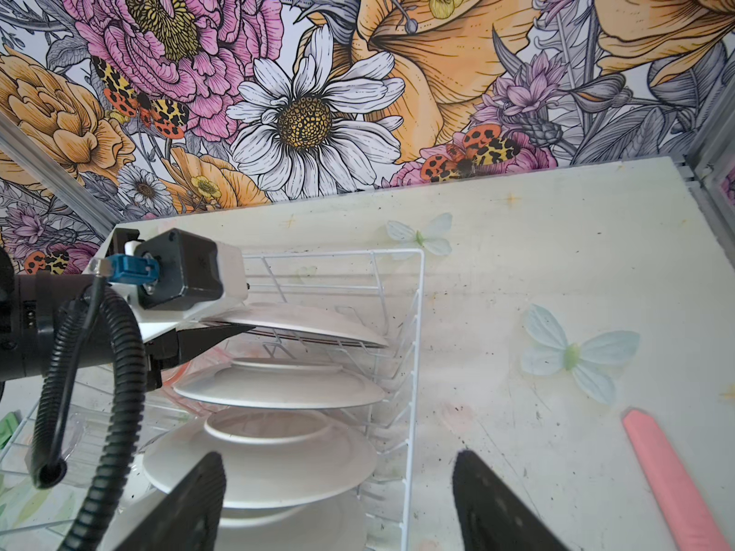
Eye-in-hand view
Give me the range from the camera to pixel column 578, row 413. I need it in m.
0.318 m
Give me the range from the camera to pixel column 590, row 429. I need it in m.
0.309 m
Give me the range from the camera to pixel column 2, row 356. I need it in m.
0.141 m
